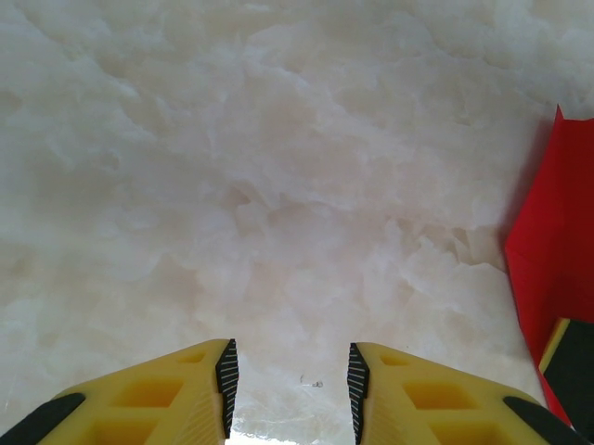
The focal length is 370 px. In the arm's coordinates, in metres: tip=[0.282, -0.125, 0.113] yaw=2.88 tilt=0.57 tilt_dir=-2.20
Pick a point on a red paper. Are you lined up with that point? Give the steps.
Red paper: pixel (549, 245)
Going straight down, the gripper lands at: (249, 304)
Gap right in the picture ≈ 0.190 m
Gap up in the picture ≈ 0.033 m
Picture right, in the arm's axes = (cos(yaw), sin(yaw)) = (cos(2.88), sin(2.88)) = (-0.966, 0.259)
Picture up, in the arm's axes = (-sin(yaw), cos(yaw)) = (-0.259, -0.966)
Move = gap right · picture right + gap up · picture up = 0.190 · (-0.966, 0.259) + 0.033 · (-0.259, -0.966) = (-0.192, 0.017) m
New position = tip + move = (0.282, -0.125) + (-0.192, 0.017) = (0.090, -0.108) m
Length of the move = √((-0.192)² + 0.017²) = 0.193 m
Lined up (within 0.02 m)? 0.193 ≥ 0.02, so no
